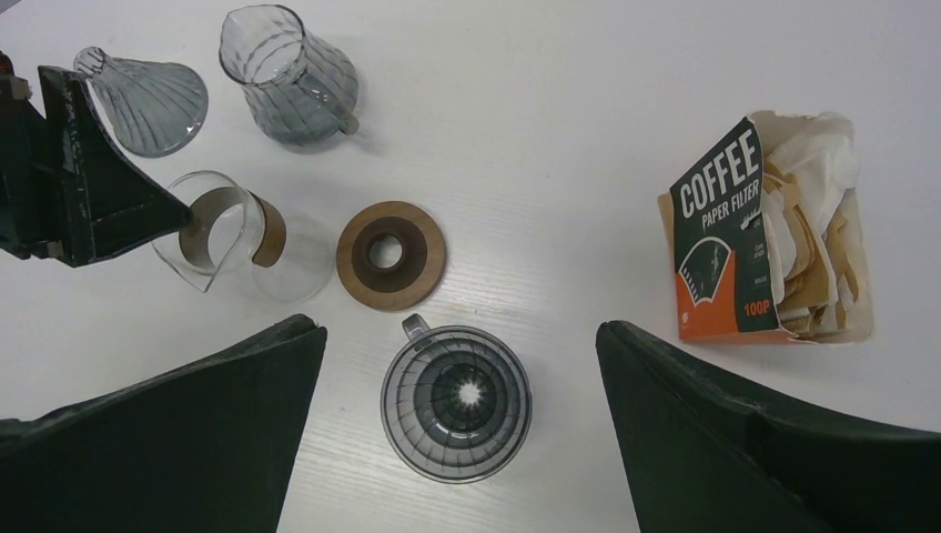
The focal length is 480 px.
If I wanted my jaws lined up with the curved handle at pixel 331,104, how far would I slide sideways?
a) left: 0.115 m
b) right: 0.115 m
a

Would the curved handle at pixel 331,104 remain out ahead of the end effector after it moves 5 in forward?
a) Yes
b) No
a

